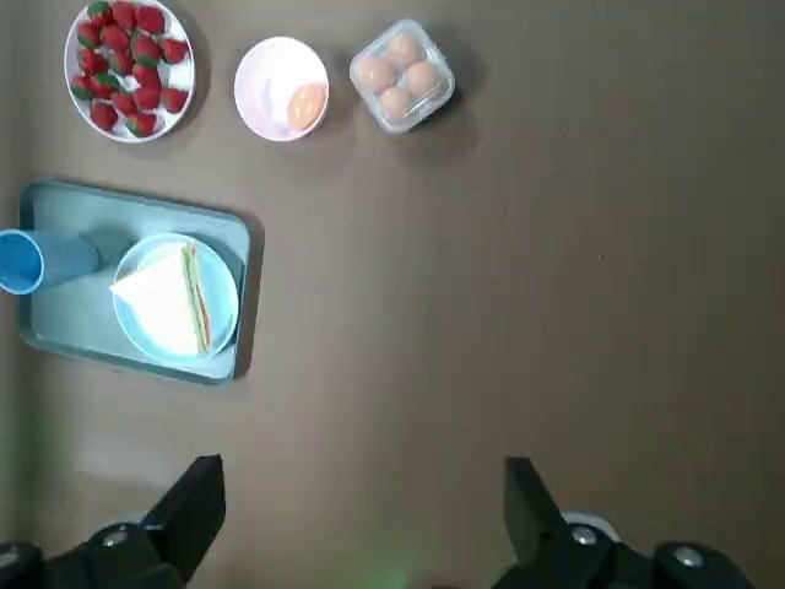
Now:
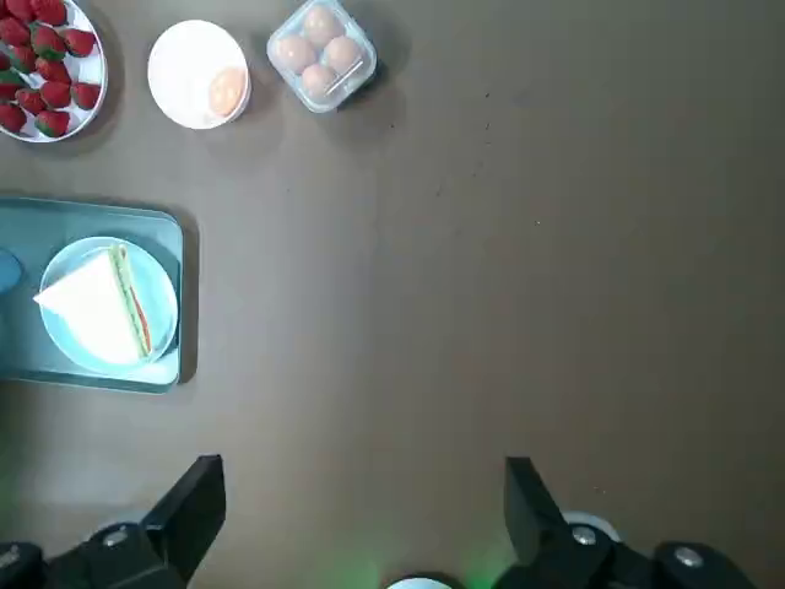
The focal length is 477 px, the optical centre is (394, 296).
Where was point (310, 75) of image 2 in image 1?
[388, 97]
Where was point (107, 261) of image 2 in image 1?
[178, 258]
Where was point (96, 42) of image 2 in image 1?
[188, 51]
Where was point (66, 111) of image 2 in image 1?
[154, 113]
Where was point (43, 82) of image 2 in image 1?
[137, 86]
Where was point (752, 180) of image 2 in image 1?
out of view
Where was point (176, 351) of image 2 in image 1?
[232, 348]
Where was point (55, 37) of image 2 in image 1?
[152, 45]
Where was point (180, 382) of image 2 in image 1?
[234, 377]
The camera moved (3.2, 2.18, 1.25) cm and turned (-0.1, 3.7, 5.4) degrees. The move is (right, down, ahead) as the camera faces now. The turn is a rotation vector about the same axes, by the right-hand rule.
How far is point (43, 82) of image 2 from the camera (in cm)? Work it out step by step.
Same point in image 1: (137, 86)
Lens distortion: small
With the camera's turn undone = (137, 86) rotated by (0.1, -3.7, -5.4) degrees = (76, 104)
Shift in x = 76 - 43 = 33 px
Pixels from centre = 76 - 394 = -318 px
Depth = (focal length × move right - pixels from centre × move ahead) / shift = (477 × 3.2 - (-318) × 1.25) / 33 = (1526.4 - (-397.5)) / 33 = 1923.9 / 33 = 58.3 cm
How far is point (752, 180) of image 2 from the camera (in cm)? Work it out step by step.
Same point in image 1: out of view, so can't triangulate
Depth ≈ 58.3 cm
